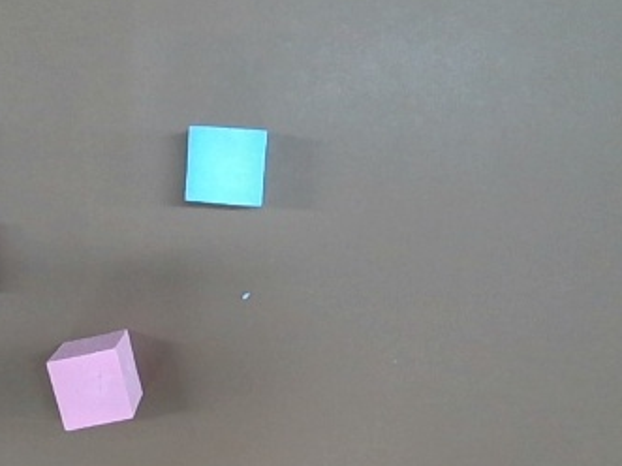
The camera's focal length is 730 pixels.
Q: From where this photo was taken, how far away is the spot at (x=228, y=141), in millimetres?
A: 564 mm
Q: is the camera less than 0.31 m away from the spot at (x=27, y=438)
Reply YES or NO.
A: NO
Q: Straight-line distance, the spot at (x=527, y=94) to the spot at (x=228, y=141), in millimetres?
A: 253 mm
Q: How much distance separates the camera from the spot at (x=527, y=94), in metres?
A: 0.631 m
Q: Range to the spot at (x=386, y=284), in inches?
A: 25.3 in
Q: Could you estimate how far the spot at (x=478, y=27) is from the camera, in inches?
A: 24.5 in
